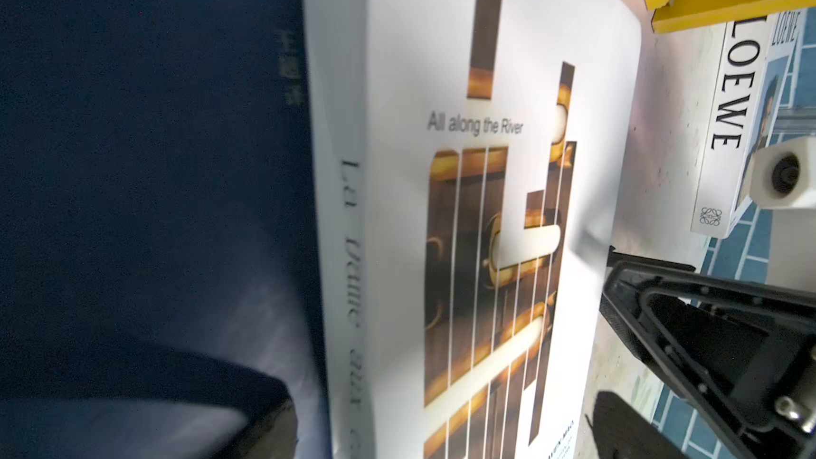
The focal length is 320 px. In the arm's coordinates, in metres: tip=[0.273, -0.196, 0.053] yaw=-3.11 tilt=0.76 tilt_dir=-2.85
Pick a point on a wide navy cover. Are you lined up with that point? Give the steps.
Wide navy cover: pixel (147, 109)
Going straight down, the gripper lands at: (434, 402)
Gap right in the picture ≈ -0.049 m
Gap up in the picture ≈ 0.078 m
Picture right, in the arm's axes = (cos(yaw), sin(yaw)) = (cos(-3.11), sin(-3.11)) = (-1.000, -0.032)
Picture up, in the arm's axes = (-sin(yaw), cos(yaw)) = (0.032, -1.000)
Move = gap right * picture right + gap up * picture up = -0.049 * (-1.000, -0.032) + 0.078 * (0.032, -1.000) = (0.051, -0.076) m
Target = tip + move = (0.273, -0.196) + (0.051, -0.076) = (0.324, -0.272) m
Distance to move = sqrt(0.051^2 + (-0.076)^2) = 0.092 m
Lined up (within 0.02 m)? 0.092 >= 0.02, so no
